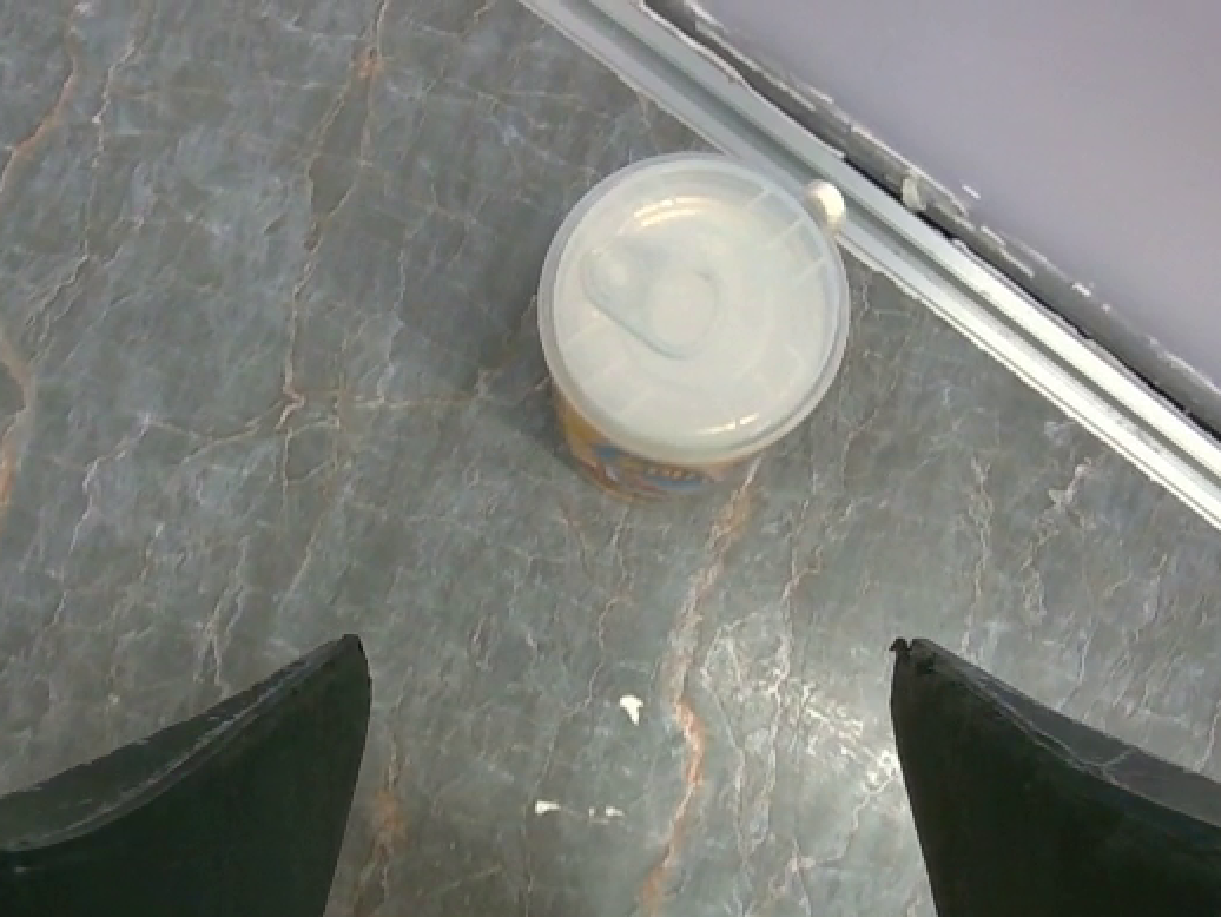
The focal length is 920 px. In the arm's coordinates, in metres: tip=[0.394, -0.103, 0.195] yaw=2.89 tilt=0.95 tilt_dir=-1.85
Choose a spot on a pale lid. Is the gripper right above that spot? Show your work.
Pale lid: pixel (694, 288)
Where the gripper would land: (614, 644)
Offset right in the image: about 0.015 m
Offset up in the image: about 0.078 m
Image right, in the arm's axes = (cos(yaw), sin(yaw)) = (cos(2.89), sin(2.89)) = (-0.969, 0.249)
Image up, in the arm's axes = (-sin(yaw), cos(yaw)) = (-0.249, -0.969)
Move = offset right * image right + offset up * image up = 0.015 * (-0.969, 0.249) + 0.078 * (-0.249, -0.969) = (-0.034, -0.072) m
New position = tip + move = (0.394, -0.103) + (-0.034, -0.072) = (0.360, -0.175) m
Distance to move = sqrt((-0.034)^2 + (-0.072)^2) = 0.080 m
Lined up (within 0.02 m)? 0.080 >= 0.02, so no
